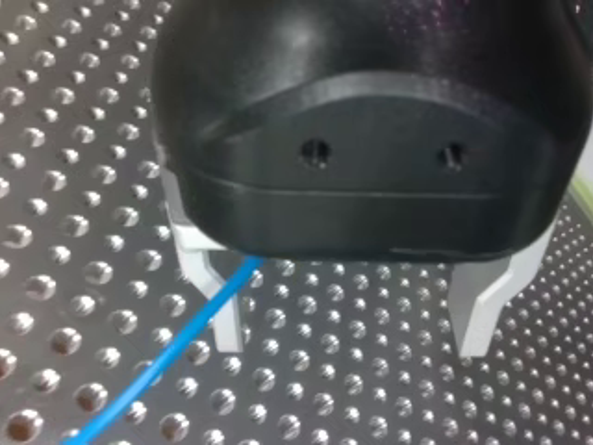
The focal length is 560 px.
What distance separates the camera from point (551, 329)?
1.144ft

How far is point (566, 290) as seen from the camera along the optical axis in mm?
381

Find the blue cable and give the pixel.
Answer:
(180, 336)

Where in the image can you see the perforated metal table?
(30, 186)

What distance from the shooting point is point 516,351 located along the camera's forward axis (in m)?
0.317

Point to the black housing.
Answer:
(373, 139)

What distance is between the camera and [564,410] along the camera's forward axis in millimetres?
312

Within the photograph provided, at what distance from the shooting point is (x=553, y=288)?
37.4cm
